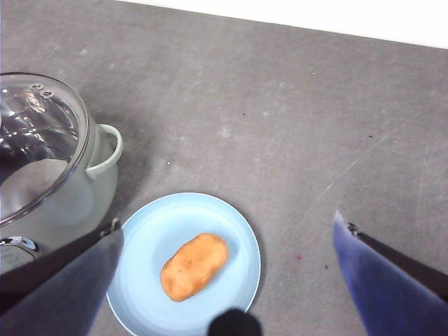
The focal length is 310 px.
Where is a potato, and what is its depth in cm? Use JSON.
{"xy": [194, 267], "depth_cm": 37.4}
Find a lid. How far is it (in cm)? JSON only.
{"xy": [34, 139], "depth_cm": 46.7}
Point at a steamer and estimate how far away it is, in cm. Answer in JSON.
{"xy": [77, 196], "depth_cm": 37.9}
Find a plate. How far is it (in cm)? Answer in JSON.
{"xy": [147, 239], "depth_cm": 44.4}
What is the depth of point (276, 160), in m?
0.522
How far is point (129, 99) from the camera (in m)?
0.594
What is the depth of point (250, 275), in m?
0.415
